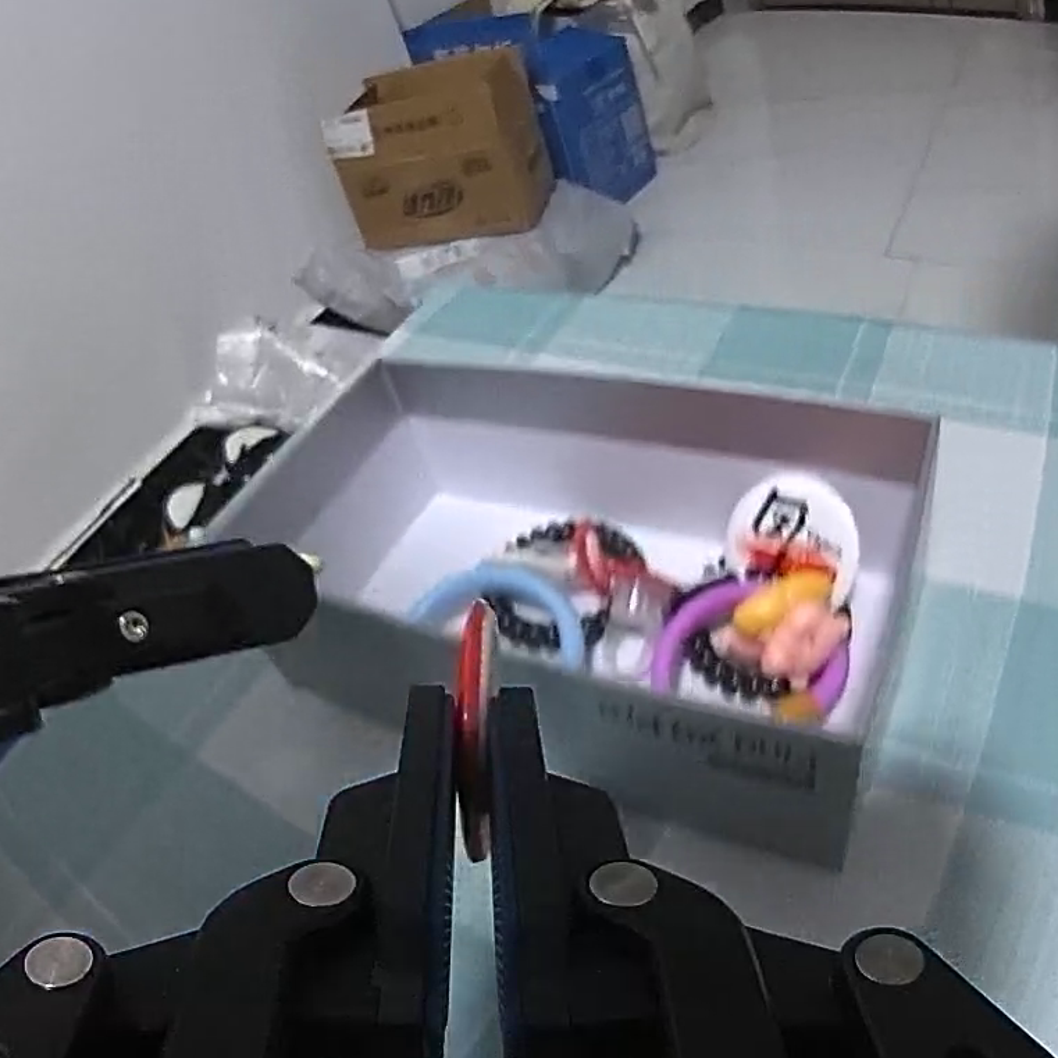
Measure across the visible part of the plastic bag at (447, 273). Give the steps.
Actual span ~ 46.3 cm
Endpoints: (327, 307), (634, 221)
Span in pixels = sqrt((634 - 327)**2 + (307 - 221)**2) = 319 px
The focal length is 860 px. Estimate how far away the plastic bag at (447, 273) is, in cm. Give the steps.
Depth = focal length * actual span / span in pixels = 860 * 46.3 / 319 = 124.8 cm
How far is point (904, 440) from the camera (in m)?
0.198
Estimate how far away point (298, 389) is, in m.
1.080
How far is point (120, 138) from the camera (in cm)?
94.1
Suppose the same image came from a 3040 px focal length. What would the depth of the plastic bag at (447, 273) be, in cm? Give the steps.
Depth = focal length * actual span / span in pixels = 3040 * 46.3 / 319 = 441.2 cm
